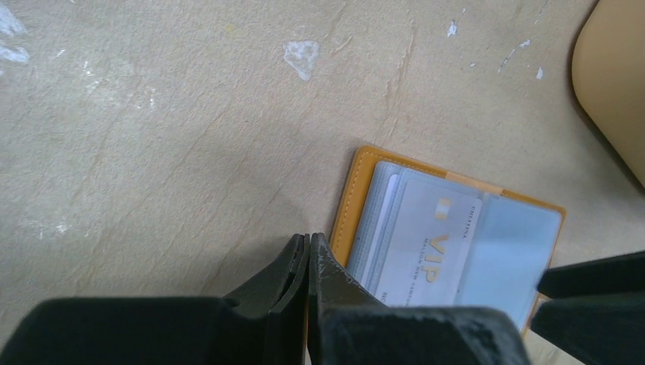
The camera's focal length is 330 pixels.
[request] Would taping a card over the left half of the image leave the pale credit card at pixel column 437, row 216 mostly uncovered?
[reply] yes
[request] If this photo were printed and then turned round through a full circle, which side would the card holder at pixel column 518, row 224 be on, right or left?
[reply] right
